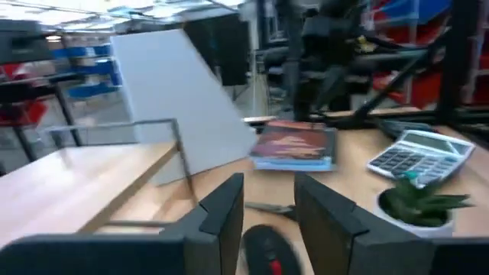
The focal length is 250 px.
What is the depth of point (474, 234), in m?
0.31
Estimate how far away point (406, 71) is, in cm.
63.7
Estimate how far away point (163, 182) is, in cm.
53.4
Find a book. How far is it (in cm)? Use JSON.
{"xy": [294, 145], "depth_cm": 55.9}
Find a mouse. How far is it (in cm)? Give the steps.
Pixel: (263, 248)
Endpoints: (244, 249), (293, 249)
Apparent span = 293 - 244 = 49 px
Physical span: about 5.7 cm
Distance from the camera = focal length * physical span / apparent span = 250 * 5.7 / 49 = 29.1 cm
